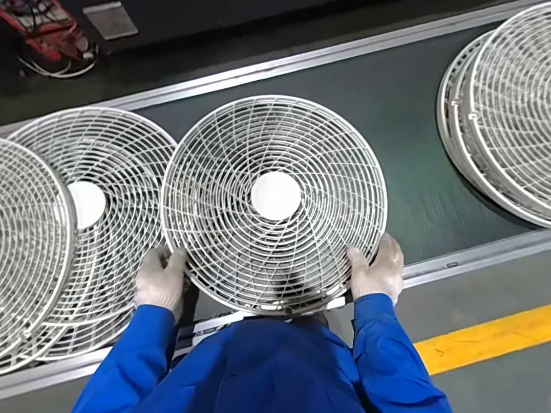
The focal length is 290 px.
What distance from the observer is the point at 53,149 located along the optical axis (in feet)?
2.012

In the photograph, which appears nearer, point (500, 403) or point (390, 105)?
point (390, 105)

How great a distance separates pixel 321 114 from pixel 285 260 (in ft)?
1.099

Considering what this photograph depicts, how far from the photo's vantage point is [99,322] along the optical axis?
22.76 inches

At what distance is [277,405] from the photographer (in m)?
0.290

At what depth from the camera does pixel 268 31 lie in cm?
163.8

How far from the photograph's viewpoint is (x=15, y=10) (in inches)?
50.22

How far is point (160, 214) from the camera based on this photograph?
59.3 centimetres

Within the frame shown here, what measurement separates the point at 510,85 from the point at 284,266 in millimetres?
580

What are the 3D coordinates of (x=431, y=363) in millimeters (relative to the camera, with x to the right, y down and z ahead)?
(749, 751, 1372)

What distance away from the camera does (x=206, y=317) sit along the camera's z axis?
595 millimetres

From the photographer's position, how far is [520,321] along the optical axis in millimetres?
1413

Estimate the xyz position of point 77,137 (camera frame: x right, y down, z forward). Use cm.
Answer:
(-43.7, -15.2, 63.2)

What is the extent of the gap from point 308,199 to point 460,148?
34.2cm

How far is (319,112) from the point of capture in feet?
2.116

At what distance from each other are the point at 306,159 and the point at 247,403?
1.492 feet

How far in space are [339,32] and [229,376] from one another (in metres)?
1.798

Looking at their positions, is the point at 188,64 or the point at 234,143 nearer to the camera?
the point at 234,143

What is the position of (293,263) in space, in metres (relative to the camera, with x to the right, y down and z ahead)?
(0.036, 0.113, 0.569)

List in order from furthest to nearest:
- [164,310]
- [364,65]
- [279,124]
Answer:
[364,65] → [279,124] → [164,310]

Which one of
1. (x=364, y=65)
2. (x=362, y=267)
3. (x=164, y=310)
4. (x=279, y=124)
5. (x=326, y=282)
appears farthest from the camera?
(x=364, y=65)

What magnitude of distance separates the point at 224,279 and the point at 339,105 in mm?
595

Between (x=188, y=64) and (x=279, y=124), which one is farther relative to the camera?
(x=188, y=64)
